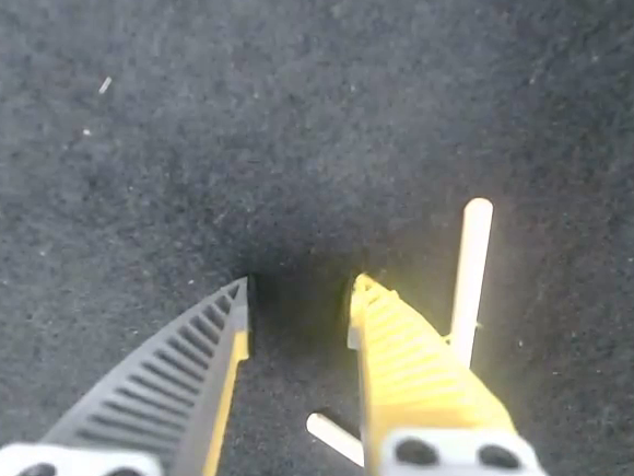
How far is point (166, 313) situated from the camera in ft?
0.38

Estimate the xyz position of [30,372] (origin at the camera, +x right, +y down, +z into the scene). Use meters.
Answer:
(-0.072, 0.034, 0.125)

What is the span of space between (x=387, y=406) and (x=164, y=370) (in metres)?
0.04

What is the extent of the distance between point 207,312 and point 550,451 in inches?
4.18

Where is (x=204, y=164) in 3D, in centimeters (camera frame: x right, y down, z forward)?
(-2.2, -1.4, 9.6)

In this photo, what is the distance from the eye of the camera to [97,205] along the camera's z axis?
10.1 centimetres

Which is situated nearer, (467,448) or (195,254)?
(467,448)

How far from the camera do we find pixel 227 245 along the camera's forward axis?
4.18 inches

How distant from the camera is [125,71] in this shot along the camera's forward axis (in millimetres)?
87

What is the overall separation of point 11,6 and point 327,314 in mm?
86

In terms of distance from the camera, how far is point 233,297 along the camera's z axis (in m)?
0.11

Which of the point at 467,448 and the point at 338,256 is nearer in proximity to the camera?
the point at 467,448

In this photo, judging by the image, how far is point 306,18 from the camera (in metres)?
0.08

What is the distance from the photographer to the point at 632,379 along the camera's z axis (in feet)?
0.42

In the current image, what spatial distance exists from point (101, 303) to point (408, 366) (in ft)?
0.23

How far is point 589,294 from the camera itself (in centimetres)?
11.4

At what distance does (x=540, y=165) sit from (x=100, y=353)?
0.11 metres

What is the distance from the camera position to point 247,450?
14.2 centimetres

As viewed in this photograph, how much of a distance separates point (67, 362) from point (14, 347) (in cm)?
1.3

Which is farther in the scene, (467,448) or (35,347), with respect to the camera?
(35,347)

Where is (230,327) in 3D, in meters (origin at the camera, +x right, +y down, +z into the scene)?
(-0.017, 0.018, 0.098)

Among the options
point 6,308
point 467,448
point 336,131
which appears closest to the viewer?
point 467,448

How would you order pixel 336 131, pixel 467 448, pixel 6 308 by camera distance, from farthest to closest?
pixel 6 308 > pixel 336 131 > pixel 467 448
